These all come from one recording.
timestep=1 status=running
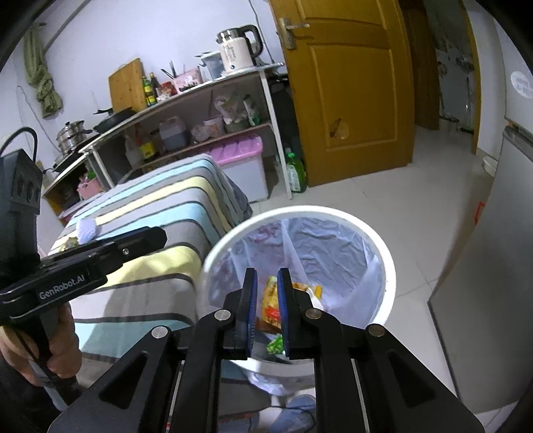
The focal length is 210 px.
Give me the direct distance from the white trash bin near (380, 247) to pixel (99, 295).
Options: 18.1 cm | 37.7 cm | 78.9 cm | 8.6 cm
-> 37.7 cm
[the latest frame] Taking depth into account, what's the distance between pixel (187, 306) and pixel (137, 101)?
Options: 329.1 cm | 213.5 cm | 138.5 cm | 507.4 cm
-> 138.5 cm
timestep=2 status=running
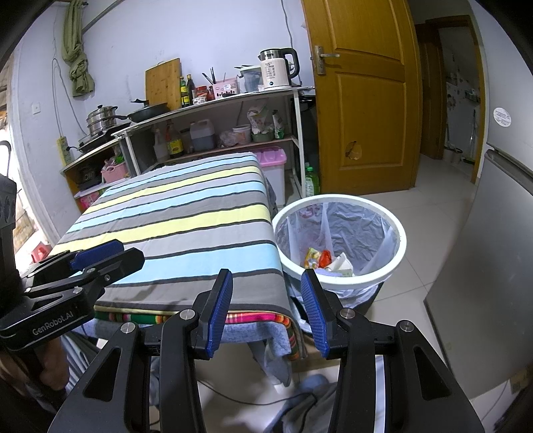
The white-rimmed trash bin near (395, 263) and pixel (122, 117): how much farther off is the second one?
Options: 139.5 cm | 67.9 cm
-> 67.9 cm
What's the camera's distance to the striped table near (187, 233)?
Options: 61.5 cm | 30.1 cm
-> 30.1 cm
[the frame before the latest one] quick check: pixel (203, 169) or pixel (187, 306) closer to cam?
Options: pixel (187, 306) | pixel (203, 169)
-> pixel (187, 306)
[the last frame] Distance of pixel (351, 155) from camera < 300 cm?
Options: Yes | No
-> Yes
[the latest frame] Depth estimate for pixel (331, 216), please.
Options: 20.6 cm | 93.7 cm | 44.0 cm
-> 44.0 cm
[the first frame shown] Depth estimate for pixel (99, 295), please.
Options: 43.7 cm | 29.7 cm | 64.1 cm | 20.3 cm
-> 20.3 cm
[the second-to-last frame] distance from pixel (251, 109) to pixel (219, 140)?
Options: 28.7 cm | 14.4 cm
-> 28.7 cm
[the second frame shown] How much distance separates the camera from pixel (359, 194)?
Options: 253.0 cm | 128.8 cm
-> 128.8 cm
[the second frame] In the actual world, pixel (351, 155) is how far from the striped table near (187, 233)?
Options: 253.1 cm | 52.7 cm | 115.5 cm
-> 115.5 cm
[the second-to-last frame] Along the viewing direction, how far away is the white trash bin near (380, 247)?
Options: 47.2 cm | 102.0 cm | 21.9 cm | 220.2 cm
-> 21.9 cm
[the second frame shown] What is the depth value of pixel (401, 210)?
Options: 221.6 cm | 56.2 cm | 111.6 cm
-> 111.6 cm
